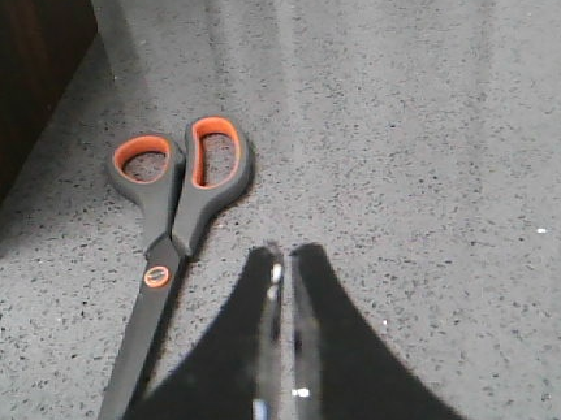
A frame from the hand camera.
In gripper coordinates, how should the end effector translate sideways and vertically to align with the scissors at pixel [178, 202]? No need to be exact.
left: 2in / down: 3in
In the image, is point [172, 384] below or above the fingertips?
below
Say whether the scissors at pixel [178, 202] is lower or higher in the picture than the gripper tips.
higher
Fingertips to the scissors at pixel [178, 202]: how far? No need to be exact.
8in
